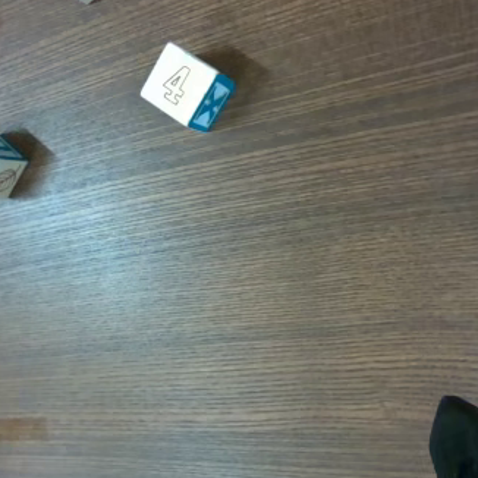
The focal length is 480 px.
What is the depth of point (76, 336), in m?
0.298
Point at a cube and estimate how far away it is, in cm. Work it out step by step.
Position in the image: (188, 90)
Edges: (153, 68), (221, 110)
Apparent span = √((221 − 153)² + (110 − 68)²) = 80 px
True span ≈ 4.0 cm
Distance = focal length × true span / apparent span = 480 × 4.0 / 80 = 24.0 cm
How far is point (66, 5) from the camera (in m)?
0.279
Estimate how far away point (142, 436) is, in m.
0.289
